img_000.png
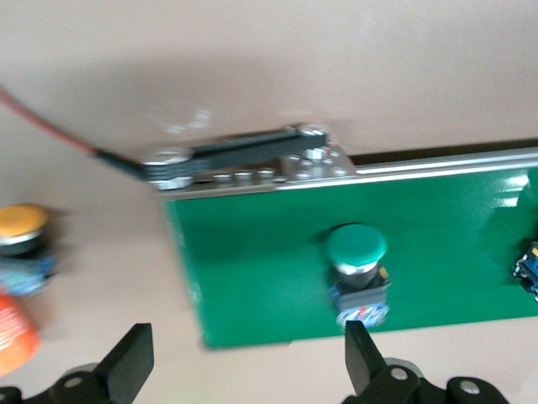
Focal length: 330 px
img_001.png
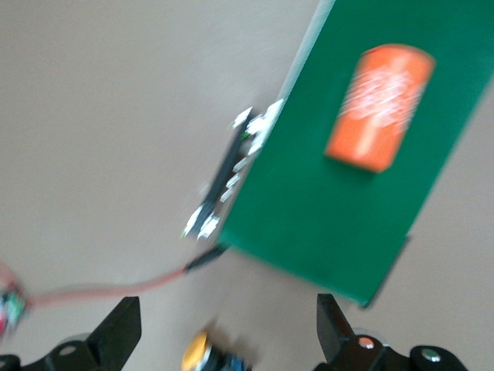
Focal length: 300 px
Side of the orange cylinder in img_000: left.
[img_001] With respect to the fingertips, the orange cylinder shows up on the right side of the frame.
